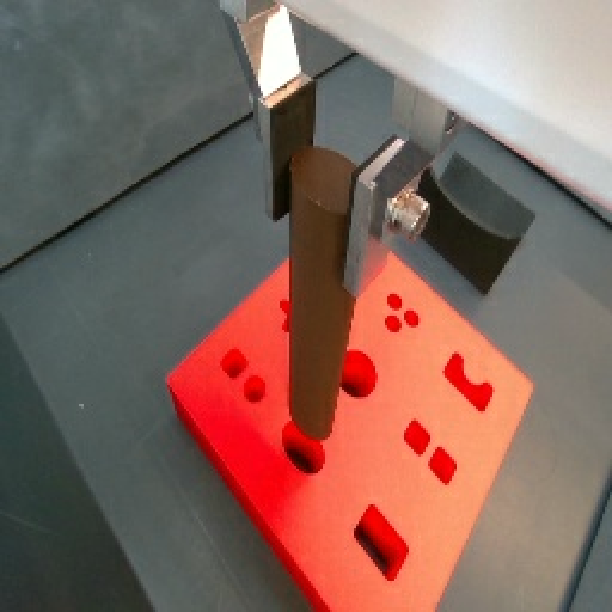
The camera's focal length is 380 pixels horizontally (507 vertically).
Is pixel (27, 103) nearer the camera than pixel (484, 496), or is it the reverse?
pixel (484, 496)
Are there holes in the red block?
Yes, several holes.
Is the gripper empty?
No, it is holding a brown cylinder.
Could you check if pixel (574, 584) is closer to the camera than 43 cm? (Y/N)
Y
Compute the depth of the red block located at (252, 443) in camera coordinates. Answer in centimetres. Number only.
28.5
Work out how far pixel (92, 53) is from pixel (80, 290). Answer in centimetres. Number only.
20.2
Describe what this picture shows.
A robot gripper holds a brown cylinder upright over a red block with variously shaped holes, with a dark curved piece lying on the grey surface behind it.
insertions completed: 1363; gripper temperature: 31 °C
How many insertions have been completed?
1363 insertions have been completed.
